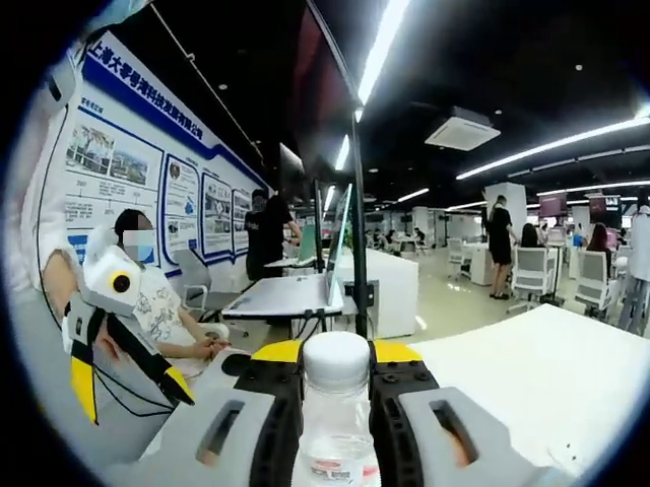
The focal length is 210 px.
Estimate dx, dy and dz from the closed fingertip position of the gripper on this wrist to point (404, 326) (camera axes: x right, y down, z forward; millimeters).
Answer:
(667, 717, 1783)

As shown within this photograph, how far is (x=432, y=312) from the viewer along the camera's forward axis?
2.48 meters

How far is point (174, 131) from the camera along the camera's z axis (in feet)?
4.80

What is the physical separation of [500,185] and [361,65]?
4.69 metres

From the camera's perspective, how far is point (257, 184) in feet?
15.19

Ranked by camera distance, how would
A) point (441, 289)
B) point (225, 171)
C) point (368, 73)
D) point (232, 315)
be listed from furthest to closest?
point (441, 289) > point (225, 171) > point (368, 73) > point (232, 315)

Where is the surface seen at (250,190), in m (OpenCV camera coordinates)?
(-1.795, -1.207, 4.181)

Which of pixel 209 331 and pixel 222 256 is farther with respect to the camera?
pixel 222 256

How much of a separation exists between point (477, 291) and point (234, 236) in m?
4.31

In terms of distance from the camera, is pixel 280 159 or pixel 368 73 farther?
pixel 368 73

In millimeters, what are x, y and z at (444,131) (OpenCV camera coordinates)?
(1541, -1635, 2413)

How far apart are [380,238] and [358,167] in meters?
4.64

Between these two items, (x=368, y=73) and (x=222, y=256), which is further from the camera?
(x=222, y=256)

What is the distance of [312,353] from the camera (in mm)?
92

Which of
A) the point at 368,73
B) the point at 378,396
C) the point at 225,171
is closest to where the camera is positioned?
the point at 378,396

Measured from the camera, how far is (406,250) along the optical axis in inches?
197.78

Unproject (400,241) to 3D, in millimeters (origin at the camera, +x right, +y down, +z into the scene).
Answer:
(1580, -122, 4996)

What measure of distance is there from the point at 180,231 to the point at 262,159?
2.96 metres

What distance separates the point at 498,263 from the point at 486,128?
1995 millimetres

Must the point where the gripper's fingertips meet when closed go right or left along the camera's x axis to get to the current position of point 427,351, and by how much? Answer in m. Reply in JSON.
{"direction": "right", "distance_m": 0.218}

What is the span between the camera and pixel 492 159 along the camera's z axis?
10.729ft

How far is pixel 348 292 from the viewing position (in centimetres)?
59.4

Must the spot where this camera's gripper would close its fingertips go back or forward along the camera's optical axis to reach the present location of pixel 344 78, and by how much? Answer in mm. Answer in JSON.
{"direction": "forward", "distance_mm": 134}

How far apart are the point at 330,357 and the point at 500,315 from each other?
2.98 m

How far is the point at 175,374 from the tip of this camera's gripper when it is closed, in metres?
0.20

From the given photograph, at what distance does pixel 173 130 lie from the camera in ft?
4.75

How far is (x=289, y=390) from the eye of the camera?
0.206ft
